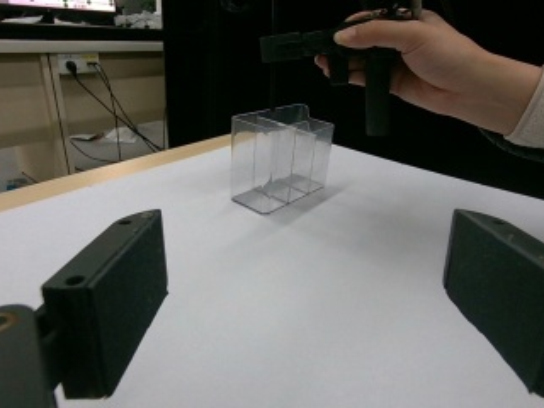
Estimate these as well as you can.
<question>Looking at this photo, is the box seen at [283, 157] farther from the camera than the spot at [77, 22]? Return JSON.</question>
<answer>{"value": false}</answer>
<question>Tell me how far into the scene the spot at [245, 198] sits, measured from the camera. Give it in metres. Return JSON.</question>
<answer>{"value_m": 0.43}</answer>
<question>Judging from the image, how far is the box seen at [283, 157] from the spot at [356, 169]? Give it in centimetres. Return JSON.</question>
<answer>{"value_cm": 21}</answer>
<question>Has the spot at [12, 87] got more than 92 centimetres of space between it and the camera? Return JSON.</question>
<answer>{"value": true}</answer>
